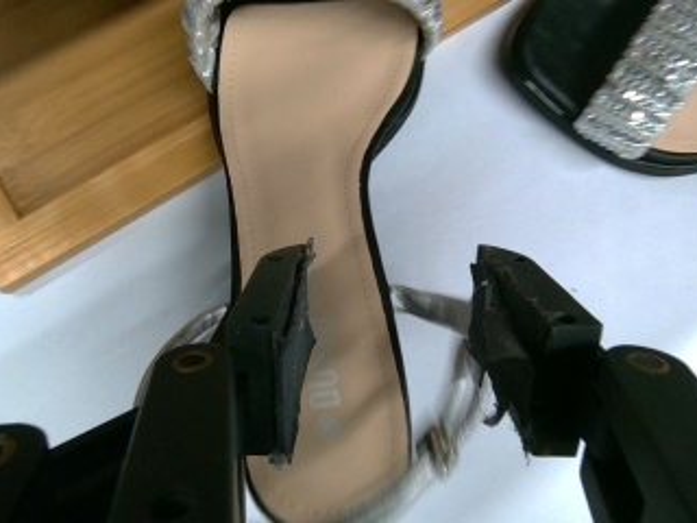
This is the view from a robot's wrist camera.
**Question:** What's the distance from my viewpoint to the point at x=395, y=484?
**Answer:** 14 centimetres, roughly.

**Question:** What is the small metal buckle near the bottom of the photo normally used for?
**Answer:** Fastening a strap

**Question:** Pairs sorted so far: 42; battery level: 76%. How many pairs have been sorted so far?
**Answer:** 42 pairs

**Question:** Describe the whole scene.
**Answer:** Two black gripper jaws are positioned around a sandal with a beige insole and a silver strap, lying on a pale surface. Part of another sandal with a sparkly silver band is at the upper right. A light brown wooden object is at the upper left.

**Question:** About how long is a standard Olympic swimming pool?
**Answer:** A standard Olympic swimming pool is 50 metres long.

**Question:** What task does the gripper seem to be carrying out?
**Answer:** It seems to be handling or getting ready to pick up a sandal.

